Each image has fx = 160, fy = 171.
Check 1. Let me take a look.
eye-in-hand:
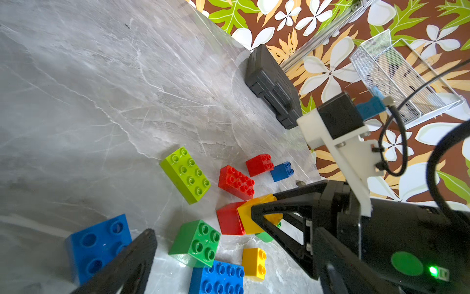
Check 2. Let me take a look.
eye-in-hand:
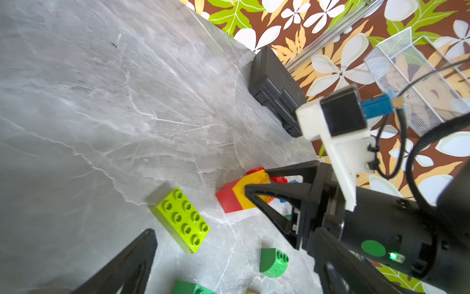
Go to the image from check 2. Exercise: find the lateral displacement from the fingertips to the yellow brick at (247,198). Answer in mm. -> right 18 mm
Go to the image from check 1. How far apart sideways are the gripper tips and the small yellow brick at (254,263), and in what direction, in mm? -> right 28 mm
